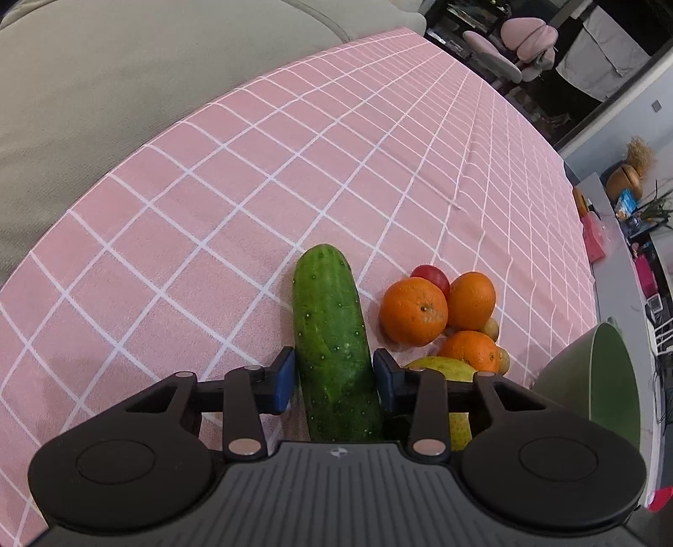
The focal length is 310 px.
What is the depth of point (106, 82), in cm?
18.8
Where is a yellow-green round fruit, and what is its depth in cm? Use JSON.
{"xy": [457, 371], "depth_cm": 14.3}
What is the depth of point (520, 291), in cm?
29.7
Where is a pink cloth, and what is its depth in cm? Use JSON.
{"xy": [374, 147], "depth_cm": 28.8}
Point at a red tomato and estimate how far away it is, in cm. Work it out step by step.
Position in the image: (426, 268)
Opposite edges: (416, 267), (449, 287)
Size in pixels = sqrt((449 - 416)**2 + (287 - 267)**2) = 39 px
True size ~ 2.8 cm
Distance = focal length * true size / size in pixels = 310 * 2.8 / 39 = 22.3 cm
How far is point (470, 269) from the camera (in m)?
0.271
